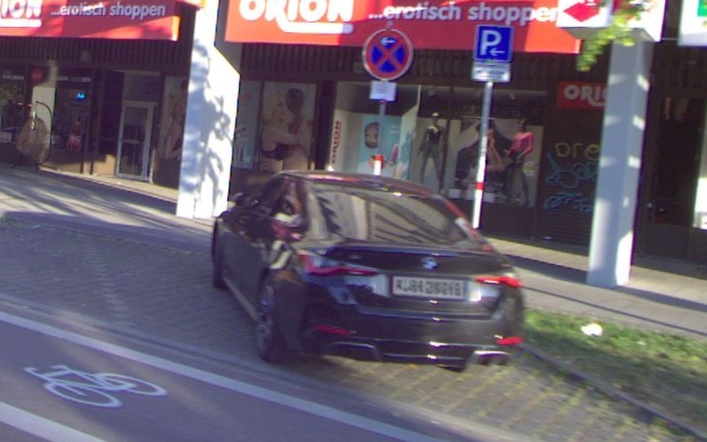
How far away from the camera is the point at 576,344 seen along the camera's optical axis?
30.9ft

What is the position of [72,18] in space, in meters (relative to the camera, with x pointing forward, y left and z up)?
(17.50, 5.78, 4.05)

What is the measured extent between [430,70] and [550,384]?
13526 mm

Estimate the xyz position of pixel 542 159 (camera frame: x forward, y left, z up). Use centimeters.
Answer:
(2045, -395, 131)

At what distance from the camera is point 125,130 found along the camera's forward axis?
2523 cm

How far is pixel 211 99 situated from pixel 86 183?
7.22m

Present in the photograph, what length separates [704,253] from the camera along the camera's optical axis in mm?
18430

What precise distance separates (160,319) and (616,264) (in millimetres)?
7647

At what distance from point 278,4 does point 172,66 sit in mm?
8379

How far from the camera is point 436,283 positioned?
21.6 feet

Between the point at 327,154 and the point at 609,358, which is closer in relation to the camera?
the point at 609,358

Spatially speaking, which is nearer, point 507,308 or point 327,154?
point 507,308

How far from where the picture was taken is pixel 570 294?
41.1 feet

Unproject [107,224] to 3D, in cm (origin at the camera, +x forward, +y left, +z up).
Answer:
(1444, 411, -7)

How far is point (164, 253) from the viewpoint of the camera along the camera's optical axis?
1196 centimetres

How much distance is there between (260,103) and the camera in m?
22.1

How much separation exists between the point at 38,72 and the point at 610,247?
58.9 feet

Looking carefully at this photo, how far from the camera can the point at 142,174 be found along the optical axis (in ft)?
80.8

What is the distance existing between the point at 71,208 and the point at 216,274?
7282 mm

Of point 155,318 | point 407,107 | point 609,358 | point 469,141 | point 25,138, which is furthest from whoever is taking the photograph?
point 407,107

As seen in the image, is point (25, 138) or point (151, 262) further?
point (25, 138)

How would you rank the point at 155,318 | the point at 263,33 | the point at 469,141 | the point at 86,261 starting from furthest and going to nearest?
the point at 469,141, the point at 263,33, the point at 86,261, the point at 155,318

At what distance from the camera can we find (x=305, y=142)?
71.2ft
